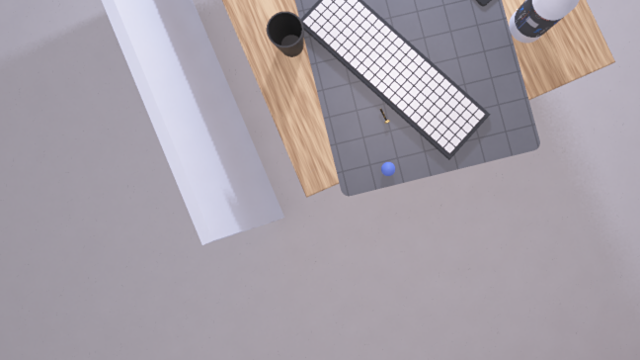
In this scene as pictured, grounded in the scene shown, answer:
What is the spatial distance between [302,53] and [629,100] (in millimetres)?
1313

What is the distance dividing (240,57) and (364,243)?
0.784 m

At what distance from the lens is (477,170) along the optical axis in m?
1.813

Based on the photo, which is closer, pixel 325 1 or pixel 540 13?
pixel 540 13

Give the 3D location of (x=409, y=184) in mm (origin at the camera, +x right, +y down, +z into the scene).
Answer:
(312, 16, 1828)

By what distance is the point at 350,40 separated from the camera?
1.106 meters

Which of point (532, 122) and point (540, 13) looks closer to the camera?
point (540, 13)

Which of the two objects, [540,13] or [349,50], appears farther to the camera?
[349,50]

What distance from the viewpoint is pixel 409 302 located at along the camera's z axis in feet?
5.961

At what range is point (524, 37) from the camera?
41.84 inches

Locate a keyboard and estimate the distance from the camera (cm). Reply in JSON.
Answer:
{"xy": [394, 69], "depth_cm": 109.5}

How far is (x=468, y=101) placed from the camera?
1.083 m

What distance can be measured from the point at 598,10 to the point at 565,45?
2.983 feet

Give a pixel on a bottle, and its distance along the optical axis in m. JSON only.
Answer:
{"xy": [550, 2], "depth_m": 0.897}

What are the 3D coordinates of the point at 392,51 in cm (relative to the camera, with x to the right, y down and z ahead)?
(15.3, -27.0, 109.6)

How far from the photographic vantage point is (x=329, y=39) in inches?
43.54

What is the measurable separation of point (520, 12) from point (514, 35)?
0.073 meters

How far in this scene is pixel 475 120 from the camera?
1.081 meters

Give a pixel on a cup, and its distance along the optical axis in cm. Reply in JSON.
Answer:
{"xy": [286, 33], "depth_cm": 111.2}

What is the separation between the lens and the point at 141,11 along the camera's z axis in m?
1.112
